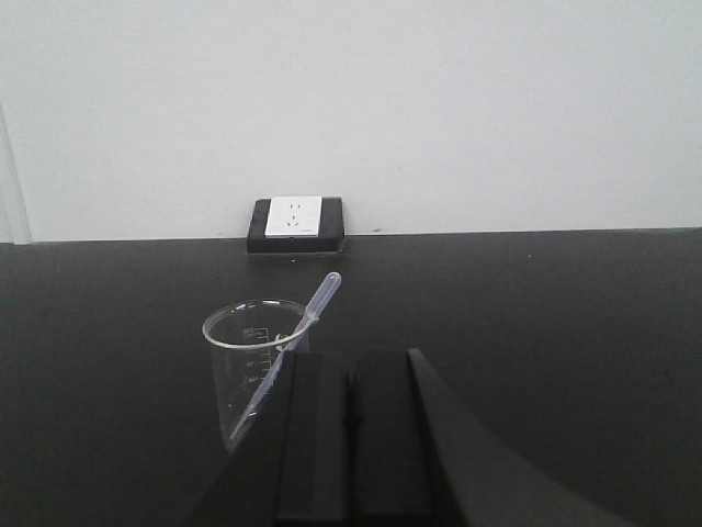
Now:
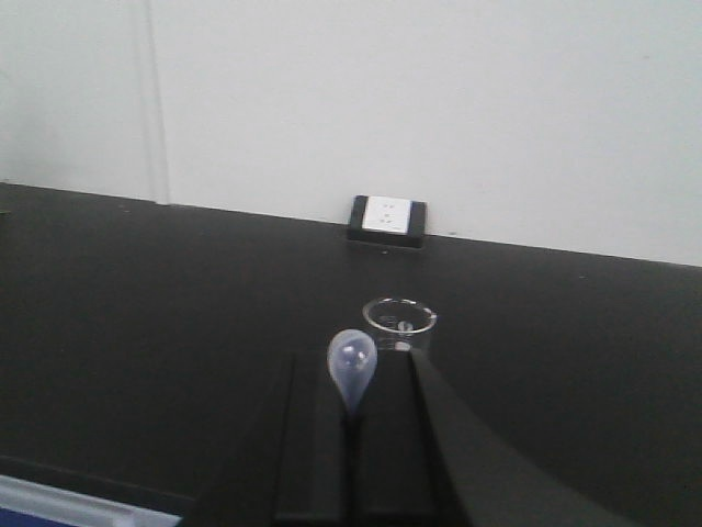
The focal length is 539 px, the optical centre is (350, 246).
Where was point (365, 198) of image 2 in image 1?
[268, 201]
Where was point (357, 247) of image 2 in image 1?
[259, 260]
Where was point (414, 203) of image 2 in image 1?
[325, 199]
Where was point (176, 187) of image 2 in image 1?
[36, 221]
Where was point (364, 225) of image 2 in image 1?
[267, 232]
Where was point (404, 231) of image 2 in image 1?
[315, 232]
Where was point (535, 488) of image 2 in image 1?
on the gripper
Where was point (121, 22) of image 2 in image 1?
out of view
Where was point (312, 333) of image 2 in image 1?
[170, 372]
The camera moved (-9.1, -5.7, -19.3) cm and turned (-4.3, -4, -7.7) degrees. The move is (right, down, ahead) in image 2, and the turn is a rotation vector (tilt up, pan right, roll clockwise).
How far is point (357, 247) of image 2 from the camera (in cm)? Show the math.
Same point in image 1: (259, 260)
Lens distortion: small
Without the rotation = (259, 260) rotated by (4.3, 4, 7.7) degrees = (299, 210)
Parallax in x = 299 - 357 = -58 px
Pixels from centre = 299 - 350 = -51 px
Depth = (focal length · move right - pixels from centre · move ahead) / parallax = (539 · (-9.1) - (-51) · (-19.3)) / (-58) = (-4904.9 - 984.3) / (-58) = -5889.2 / (-58) = 101.5 cm
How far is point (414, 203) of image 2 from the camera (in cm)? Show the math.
Same point in image 1: (325, 199)
Lens distortion: small
Without the rotation = (325, 199) rotated by (4.3, 4, 7.7) degrees = (372, 158)
Parallax in y = 158 - 203 = -45 px
Pixels from centre = 158 - 246 = -88 px
Depth = (focal length · move down - pixels from centre · move ahead) / parallax = (539 · (-5.7) - (-88) · (-19.3)) / (-45) = (-3072.3 - 1698.4) / (-45) = -4770.7 / (-45) = 106.0 cm
